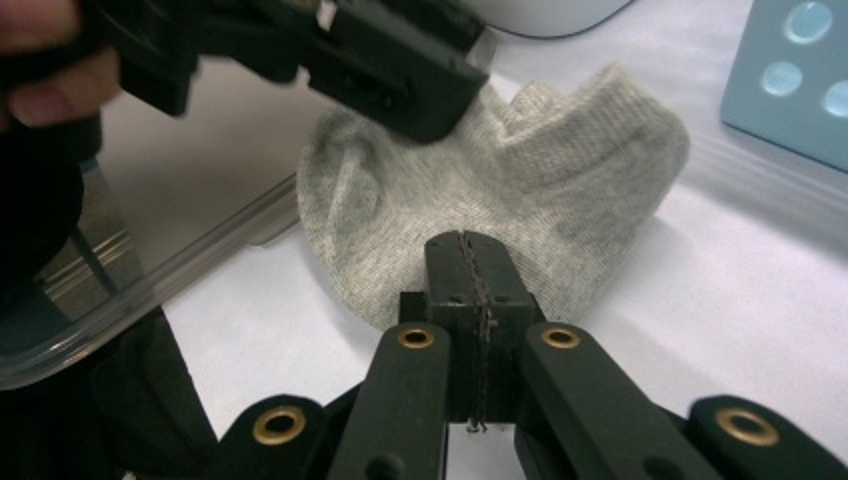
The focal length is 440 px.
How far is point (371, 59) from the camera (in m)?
0.102
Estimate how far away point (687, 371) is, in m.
0.099
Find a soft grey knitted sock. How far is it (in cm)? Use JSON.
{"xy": [549, 175], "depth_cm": 9.3}
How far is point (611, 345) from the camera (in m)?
0.106
